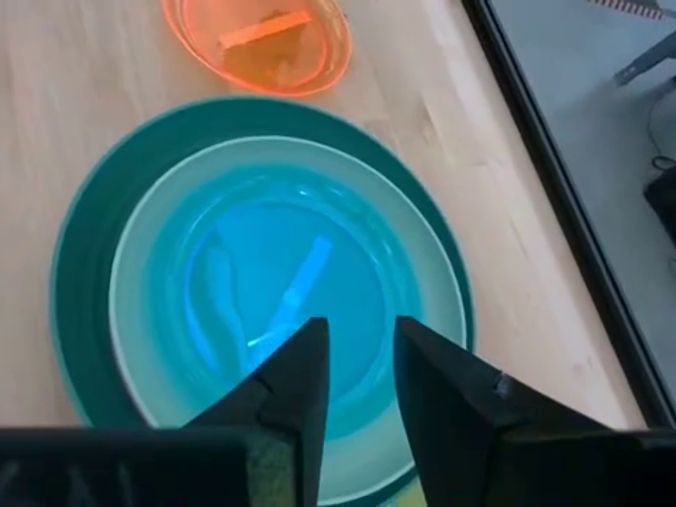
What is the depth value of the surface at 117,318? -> 19.7cm
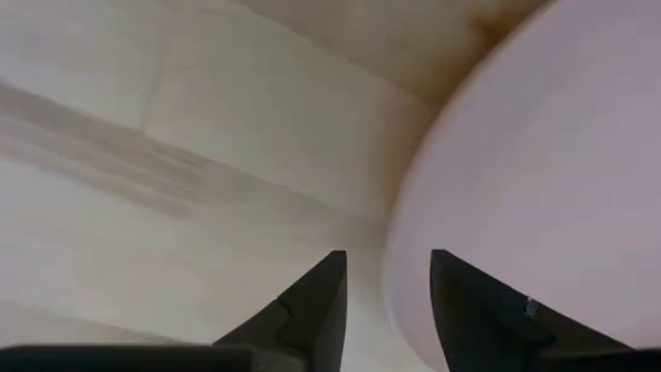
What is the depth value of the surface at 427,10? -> 11.6cm
